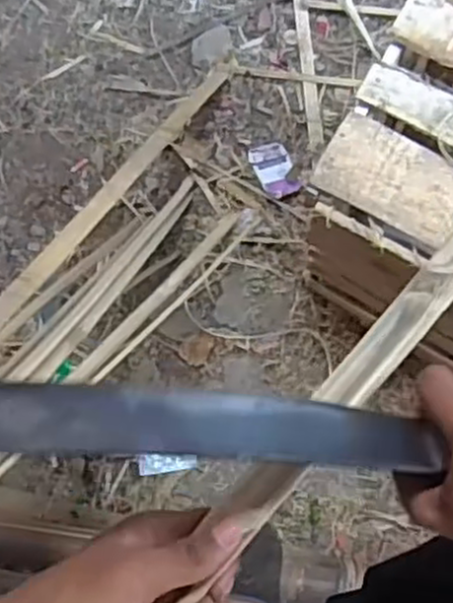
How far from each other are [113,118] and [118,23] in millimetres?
185

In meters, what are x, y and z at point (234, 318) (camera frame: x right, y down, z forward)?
(0.013, 0.028, 1.224)

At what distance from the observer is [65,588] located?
333 mm

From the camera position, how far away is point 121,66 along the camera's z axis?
1.33 m

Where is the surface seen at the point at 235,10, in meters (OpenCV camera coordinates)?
(0.016, -0.527, 1.336)

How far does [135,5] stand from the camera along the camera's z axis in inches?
53.07

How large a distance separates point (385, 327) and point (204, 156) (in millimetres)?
930

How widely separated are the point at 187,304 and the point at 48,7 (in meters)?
0.61

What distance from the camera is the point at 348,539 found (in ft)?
3.75

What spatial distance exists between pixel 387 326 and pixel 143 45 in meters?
1.07

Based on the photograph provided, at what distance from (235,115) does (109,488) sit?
65.3 cm

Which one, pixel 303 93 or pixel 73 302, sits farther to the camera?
pixel 303 93

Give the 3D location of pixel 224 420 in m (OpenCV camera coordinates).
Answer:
(-0.001, 0.053, 0.340)

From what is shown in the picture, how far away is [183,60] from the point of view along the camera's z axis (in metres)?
1.32

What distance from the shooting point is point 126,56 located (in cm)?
133.1

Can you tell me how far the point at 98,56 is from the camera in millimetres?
1333

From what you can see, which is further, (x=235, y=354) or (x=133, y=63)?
(x=133, y=63)

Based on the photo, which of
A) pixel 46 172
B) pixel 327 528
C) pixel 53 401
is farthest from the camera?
pixel 46 172

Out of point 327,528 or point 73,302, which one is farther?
point 327,528

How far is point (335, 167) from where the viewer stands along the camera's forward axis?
83.3cm

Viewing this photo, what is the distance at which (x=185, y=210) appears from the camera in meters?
1.26

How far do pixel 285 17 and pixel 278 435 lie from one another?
1.14 m

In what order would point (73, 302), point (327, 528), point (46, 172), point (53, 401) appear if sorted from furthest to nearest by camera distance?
1. point (46, 172)
2. point (327, 528)
3. point (73, 302)
4. point (53, 401)
